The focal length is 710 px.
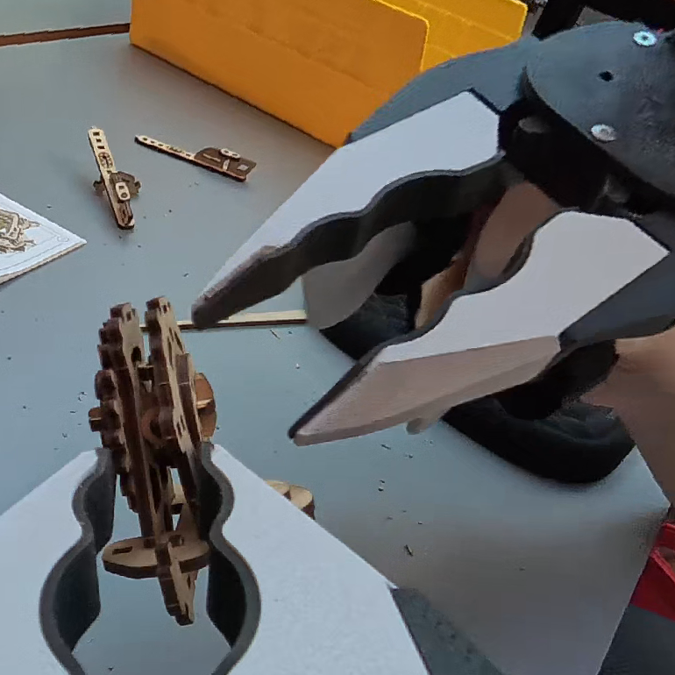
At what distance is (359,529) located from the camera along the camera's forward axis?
29.2 centimetres

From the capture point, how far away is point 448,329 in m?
0.18

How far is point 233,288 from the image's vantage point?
189 mm

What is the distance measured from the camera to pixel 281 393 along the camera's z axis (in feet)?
1.15

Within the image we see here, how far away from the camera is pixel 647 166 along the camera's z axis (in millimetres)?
221

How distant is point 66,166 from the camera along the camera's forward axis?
18.48 inches
